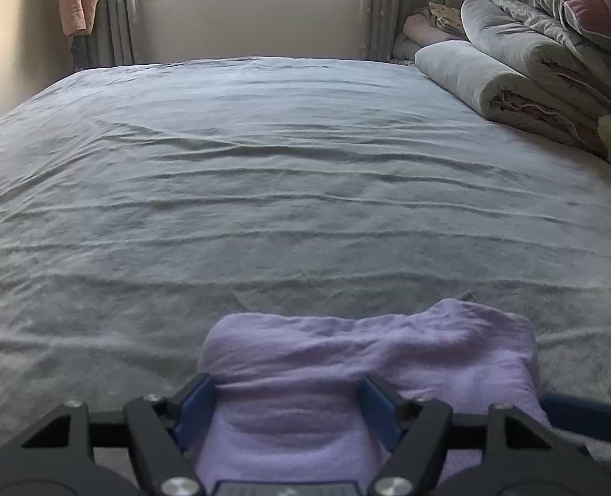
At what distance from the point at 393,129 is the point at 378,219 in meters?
0.27

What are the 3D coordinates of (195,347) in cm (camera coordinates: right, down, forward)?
(-5.8, 5.2, 18.0)

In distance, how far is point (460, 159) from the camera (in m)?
0.43

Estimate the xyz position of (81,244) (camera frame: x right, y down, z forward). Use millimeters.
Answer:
(-177, -7, 251)

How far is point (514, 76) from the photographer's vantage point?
0.60 metres

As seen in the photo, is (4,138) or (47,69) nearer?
(4,138)

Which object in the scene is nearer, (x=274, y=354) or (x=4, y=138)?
(x=274, y=354)

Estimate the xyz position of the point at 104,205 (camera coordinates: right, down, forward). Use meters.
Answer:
(-0.185, -0.045, 0.302)

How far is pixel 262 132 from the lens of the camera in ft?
1.51

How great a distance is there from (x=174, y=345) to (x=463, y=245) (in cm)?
22.2

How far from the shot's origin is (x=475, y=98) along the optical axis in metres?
0.67

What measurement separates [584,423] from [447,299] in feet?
0.36

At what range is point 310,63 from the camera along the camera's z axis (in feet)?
3.67

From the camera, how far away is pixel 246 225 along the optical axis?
27.8 centimetres

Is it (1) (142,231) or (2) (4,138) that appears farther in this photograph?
(2) (4,138)

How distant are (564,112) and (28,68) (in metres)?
2.37

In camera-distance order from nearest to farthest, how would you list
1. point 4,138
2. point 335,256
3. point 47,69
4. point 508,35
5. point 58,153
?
point 335,256
point 58,153
point 4,138
point 508,35
point 47,69

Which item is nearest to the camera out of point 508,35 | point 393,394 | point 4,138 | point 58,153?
point 393,394

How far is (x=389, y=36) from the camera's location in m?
1.89

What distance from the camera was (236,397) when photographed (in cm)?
13.2

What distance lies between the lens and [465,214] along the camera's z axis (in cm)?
31.7

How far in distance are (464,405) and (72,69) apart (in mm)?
2591
